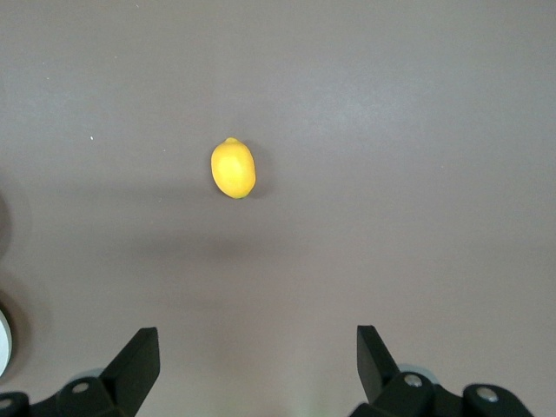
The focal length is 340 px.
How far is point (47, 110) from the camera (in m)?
0.534
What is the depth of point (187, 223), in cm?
56.6
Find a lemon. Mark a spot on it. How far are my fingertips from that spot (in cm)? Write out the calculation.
Where the fingertips would meet: pixel (258, 332), depth ~ 16.4 cm
Lemon: pixel (232, 164), depth ~ 48.4 cm
Ahead = object depth - fingertip depth = 48.4 - 16.4 = 32.0 cm
Right of the fingertips ~ -5.8 cm
Down from the fingertips ~ -12.5 cm
Distance = sqrt(ahead**2 + right**2 + down**2) = sqrt(32.0**2 + (-5.8)**2 + (-12.5)**2) = 34.8 cm
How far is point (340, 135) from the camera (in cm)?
52.9
